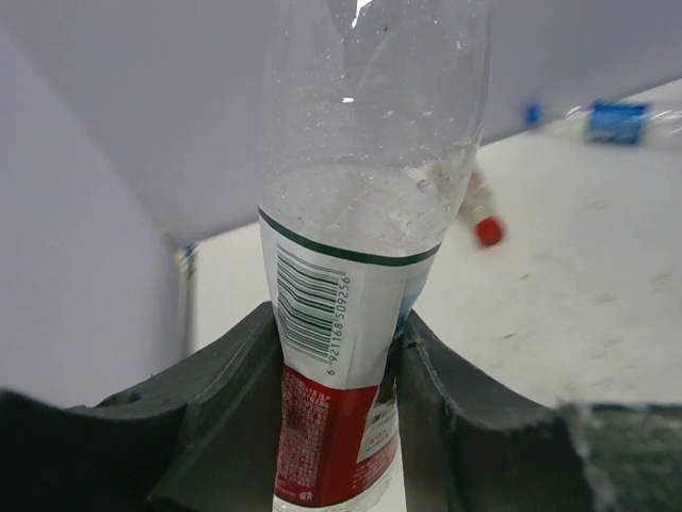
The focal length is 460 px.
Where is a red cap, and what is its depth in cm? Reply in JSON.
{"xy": [490, 234], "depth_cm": 61.6}
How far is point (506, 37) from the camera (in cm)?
66.7
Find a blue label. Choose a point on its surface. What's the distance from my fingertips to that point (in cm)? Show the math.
Where the fingertips would meet: at (338, 314), depth ≈ 14.9 cm
Blue label: at (615, 117), depth ≈ 66.7 cm
Ahead = object depth - fingertip depth = 66.7 - 14.9 = 51.8 cm
Right of the fingertips ≈ 38.6 cm
Down from the fingertips ≈ -22.7 cm
Total distance = √(ahead² + right² + down²) = √(51.8² + 38.6² + (-22.7)²) = 68.5 cm
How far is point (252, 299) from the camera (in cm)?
66.1
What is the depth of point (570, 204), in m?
0.640
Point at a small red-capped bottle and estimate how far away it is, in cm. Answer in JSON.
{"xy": [477, 207], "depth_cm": 65.0}
